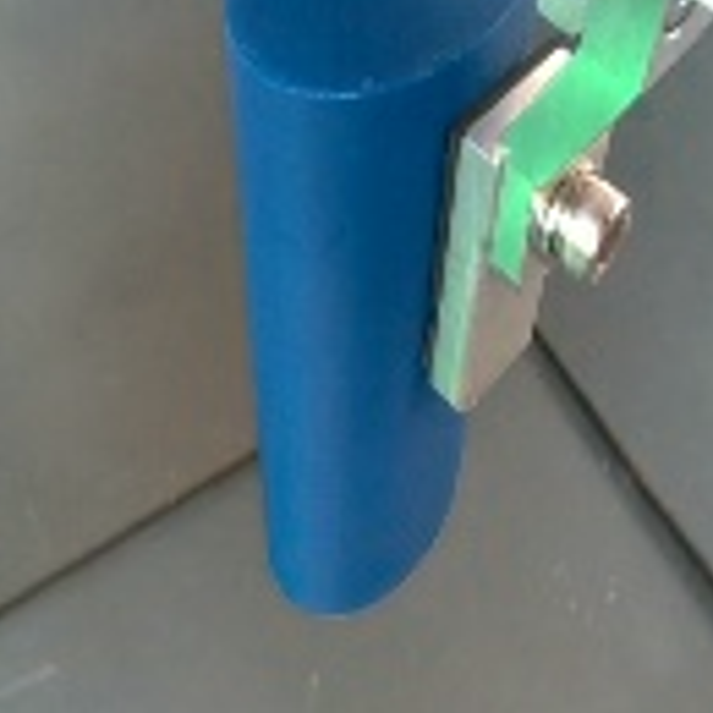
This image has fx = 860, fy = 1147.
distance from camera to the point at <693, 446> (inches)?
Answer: 15.9 inches
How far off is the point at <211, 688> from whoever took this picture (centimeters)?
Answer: 36.1 centimeters
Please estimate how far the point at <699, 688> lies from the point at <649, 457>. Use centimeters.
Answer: 8.4 centimeters
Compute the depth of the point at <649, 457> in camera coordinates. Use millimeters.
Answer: 414 millimeters
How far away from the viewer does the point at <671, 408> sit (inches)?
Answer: 16.2 inches
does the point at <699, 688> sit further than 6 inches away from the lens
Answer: yes
